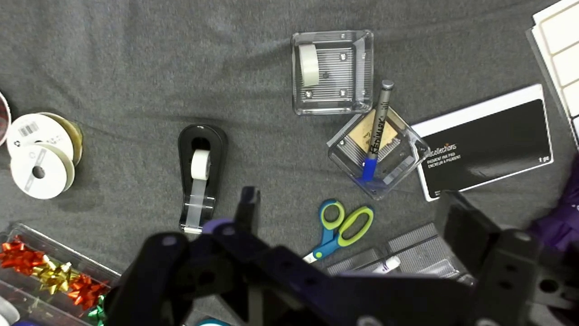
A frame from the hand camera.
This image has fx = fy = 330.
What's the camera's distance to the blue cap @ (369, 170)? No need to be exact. I'd estimate 49 cm.
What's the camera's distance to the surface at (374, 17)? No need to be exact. I'd estimate 47 cm.
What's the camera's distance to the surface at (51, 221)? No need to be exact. I'd estimate 55 cm.
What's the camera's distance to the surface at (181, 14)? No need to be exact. I'd estimate 47 cm.
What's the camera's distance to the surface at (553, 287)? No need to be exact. I'd estimate 11 cm.
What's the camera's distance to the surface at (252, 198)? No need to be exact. I'd estimate 14 cm.
